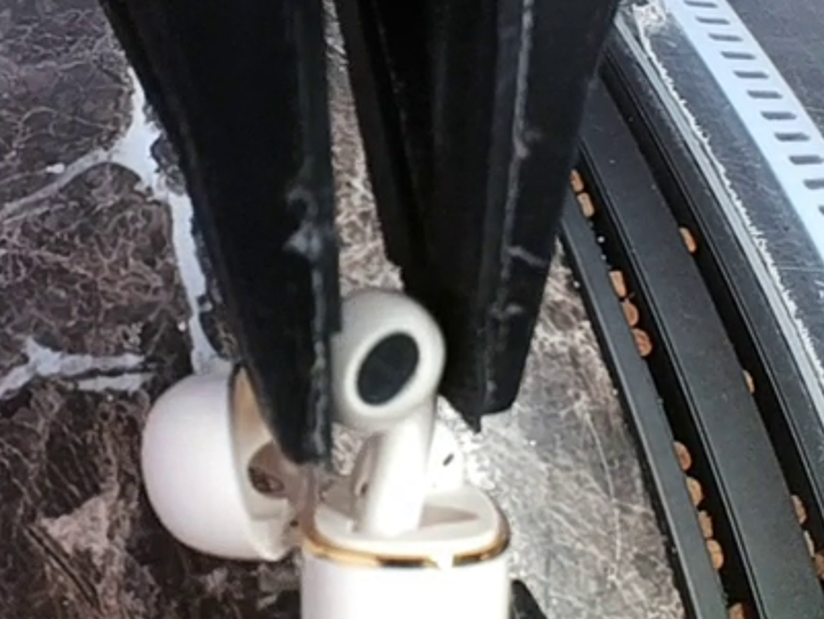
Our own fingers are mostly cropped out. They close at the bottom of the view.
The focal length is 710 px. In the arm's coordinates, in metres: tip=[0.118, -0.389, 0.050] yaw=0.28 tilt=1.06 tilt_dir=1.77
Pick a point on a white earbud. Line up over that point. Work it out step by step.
White earbud: at (389, 350)
Going straight down, the gripper lands at: (405, 615)
Error right in the image ≈ -0.008 m
Error up in the image ≈ 0.018 m
Image right, in the arm's axes = (cos(yaw), sin(yaw)) = (cos(0.28), sin(0.28)) = (0.961, 0.276)
Image up, in the arm's axes = (-sin(yaw), cos(yaw)) = (-0.276, 0.961)
Move = error right * image right + error up * image up = -0.008 * (0.961, 0.276) + 0.018 * (-0.276, 0.961) = (-0.013, 0.015) m
Goal = tip + move = (0.118, -0.389) + (-0.013, 0.015) = (0.105, -0.374) m
Distance to move = sqrt((-0.013)^2 + 0.015^2) = 0.01985 m
Lined up before moving (within 0.02 m)? 0.01985 < 0.02, so yes
